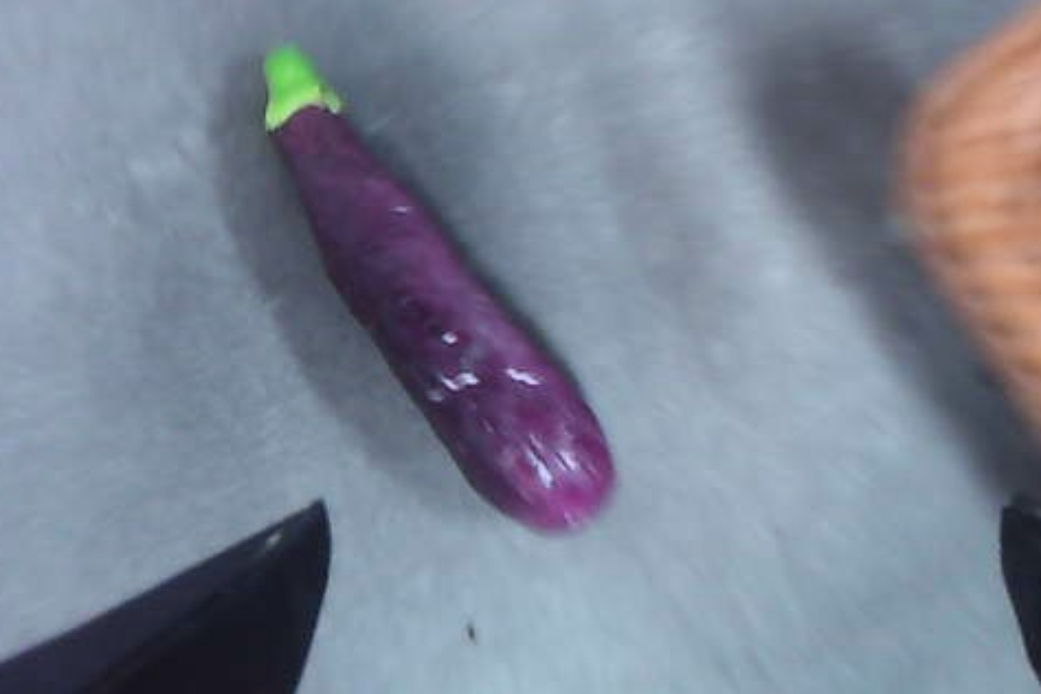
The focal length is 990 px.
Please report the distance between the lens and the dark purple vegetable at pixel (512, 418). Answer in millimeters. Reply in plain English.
From where the picture was taken, the dark purple vegetable at pixel (512, 418) is about 277 mm away.

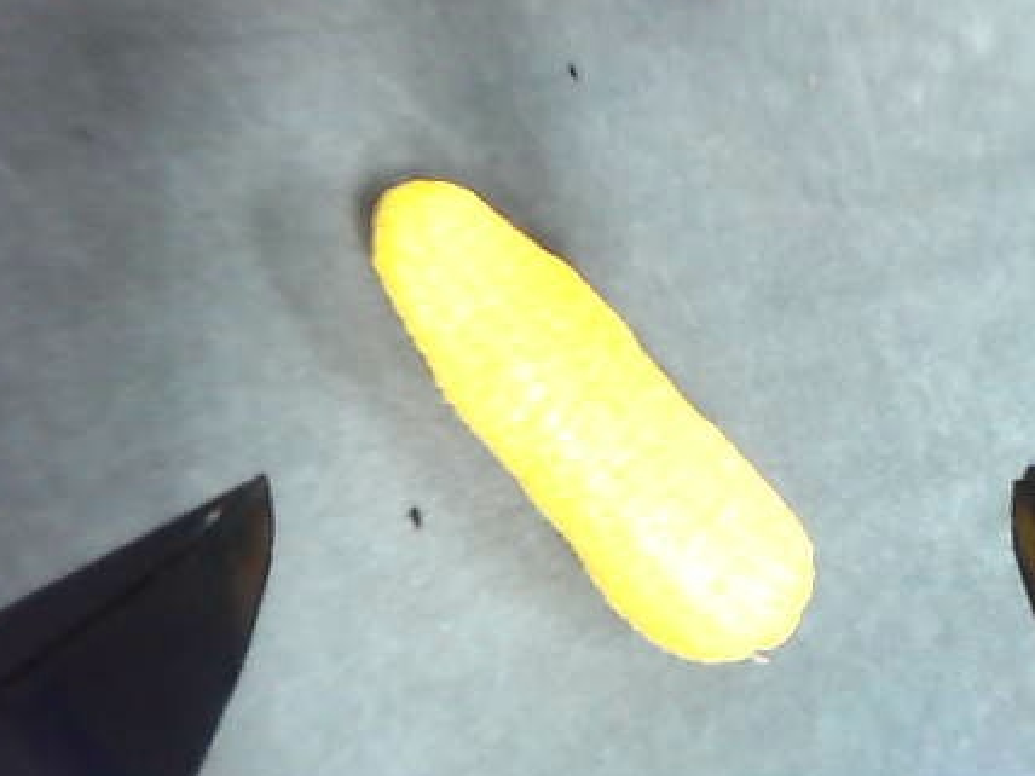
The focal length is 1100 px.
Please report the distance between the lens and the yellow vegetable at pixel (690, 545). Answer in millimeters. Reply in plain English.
From where the picture was taken, the yellow vegetable at pixel (690, 545) is about 232 mm away.

